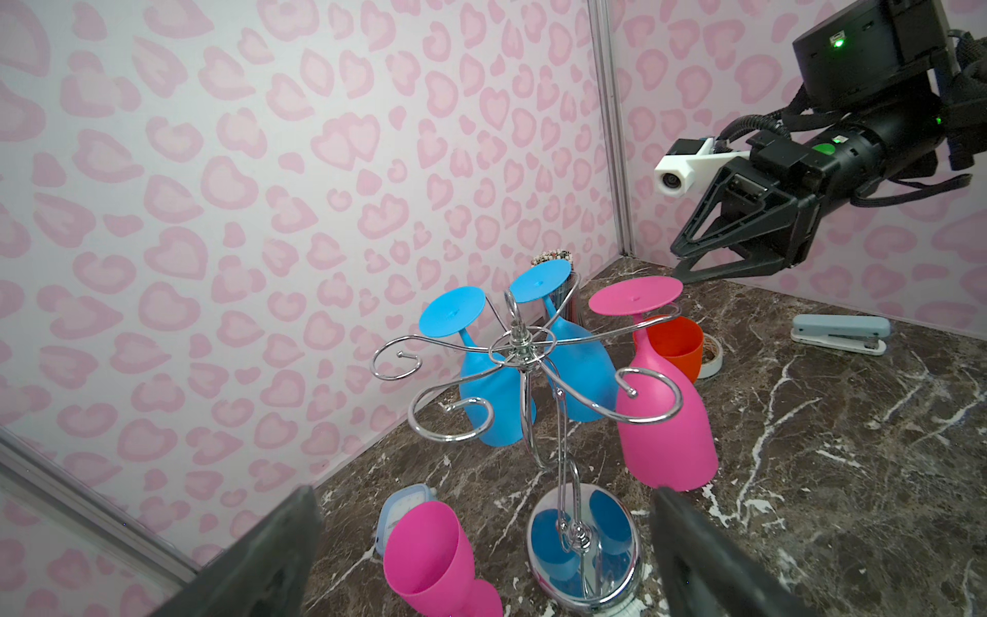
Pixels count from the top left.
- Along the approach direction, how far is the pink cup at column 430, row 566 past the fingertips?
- 163 mm
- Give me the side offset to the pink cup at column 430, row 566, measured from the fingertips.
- left by 53 mm
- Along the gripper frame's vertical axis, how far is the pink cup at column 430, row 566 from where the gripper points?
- down by 326 mm
